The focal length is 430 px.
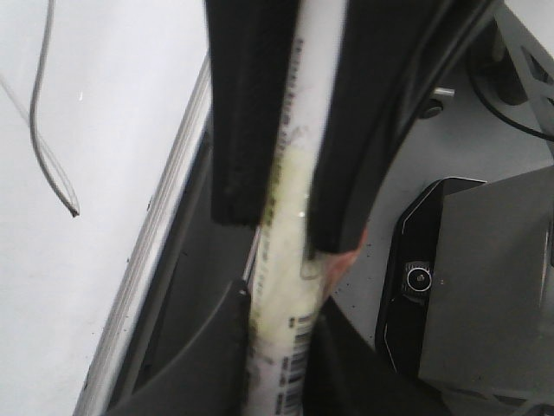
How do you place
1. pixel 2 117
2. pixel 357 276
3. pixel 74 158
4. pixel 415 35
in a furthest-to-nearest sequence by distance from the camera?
pixel 357 276 > pixel 74 158 > pixel 2 117 > pixel 415 35

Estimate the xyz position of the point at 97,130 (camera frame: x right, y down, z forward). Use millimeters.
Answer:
(-121, -40, 288)

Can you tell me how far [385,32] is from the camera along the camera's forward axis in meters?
0.067

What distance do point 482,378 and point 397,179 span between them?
1.975 ft

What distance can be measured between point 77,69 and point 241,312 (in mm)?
247

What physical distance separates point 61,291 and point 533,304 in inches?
22.04

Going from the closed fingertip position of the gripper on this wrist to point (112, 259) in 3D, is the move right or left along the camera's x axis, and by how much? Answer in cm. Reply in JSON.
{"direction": "left", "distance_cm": 11.2}

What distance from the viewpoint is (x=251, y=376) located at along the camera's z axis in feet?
0.291

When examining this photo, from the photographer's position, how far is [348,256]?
92mm

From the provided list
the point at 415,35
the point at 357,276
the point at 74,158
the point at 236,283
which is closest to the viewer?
the point at 415,35

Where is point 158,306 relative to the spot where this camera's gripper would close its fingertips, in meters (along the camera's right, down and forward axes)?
(-0.084, 0.049, 0.187)

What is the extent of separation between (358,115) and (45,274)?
26.3 cm

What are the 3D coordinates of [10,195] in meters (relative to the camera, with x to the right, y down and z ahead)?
(-0.161, 0.003, 0.260)

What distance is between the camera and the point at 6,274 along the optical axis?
25.8 centimetres

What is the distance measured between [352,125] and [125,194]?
0.837 ft

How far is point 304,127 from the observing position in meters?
0.075

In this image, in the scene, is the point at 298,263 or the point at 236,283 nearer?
the point at 298,263

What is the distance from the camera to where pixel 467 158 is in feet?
3.758

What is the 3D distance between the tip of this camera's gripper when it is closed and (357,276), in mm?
1006

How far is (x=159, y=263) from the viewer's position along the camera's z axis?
1.009 feet

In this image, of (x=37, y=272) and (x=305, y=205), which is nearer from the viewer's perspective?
(x=305, y=205)

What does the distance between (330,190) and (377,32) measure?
27mm

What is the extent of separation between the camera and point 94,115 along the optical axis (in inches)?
11.29

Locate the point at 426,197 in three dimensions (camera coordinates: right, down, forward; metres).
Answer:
(0.364, 0.016, 1.047)

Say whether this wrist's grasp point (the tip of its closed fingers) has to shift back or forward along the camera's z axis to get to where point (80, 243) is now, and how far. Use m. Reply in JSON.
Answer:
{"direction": "forward", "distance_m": 0.165}

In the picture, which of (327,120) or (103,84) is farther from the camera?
(103,84)

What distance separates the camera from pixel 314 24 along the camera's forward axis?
0.072 metres
